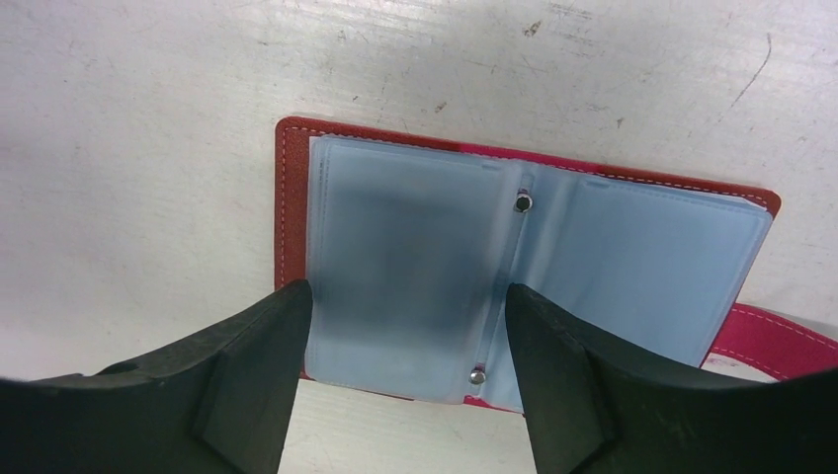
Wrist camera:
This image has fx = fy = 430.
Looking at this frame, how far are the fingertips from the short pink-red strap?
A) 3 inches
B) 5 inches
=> B) 5 inches
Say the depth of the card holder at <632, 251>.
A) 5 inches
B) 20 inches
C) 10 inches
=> A) 5 inches
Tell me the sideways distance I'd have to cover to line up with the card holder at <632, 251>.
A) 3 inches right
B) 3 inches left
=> A) 3 inches right
